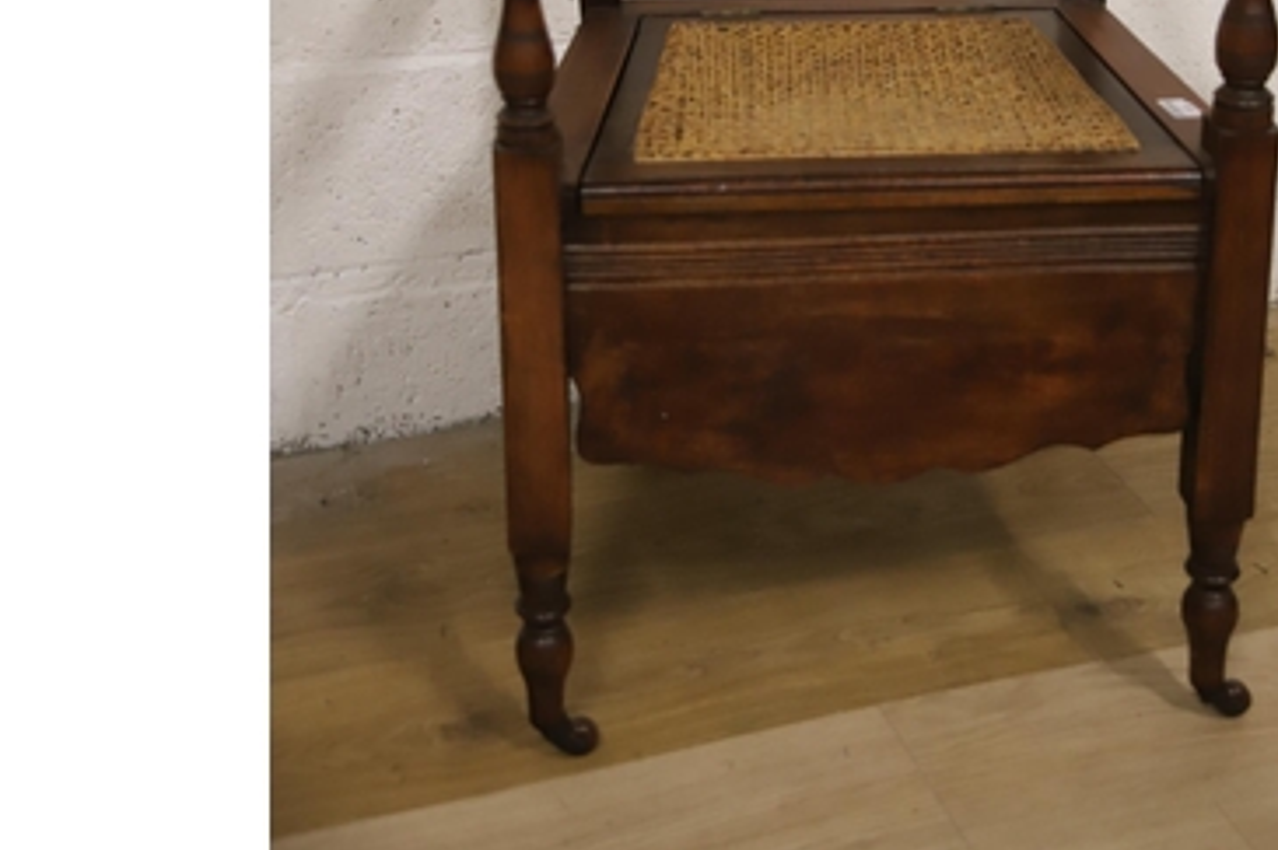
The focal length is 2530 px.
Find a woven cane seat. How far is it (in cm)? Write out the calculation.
Location: (870, 92)
Edge pixels: (649, 92), (1118, 117)
Span in the image = √((1118 - 649)² + (117 - 92)²) = 470 px
Real span ≈ 39.2 cm
Depth = focal length · real span / span in the image = 2530 · 39.2 / 470 = 211.0 cm
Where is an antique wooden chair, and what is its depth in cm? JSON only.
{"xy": [870, 120], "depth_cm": 203.8}
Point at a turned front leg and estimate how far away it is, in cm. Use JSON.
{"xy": [1234, 327], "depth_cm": 198.8}
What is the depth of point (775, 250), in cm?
194.2
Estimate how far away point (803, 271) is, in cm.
195.2
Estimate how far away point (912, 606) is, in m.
2.247
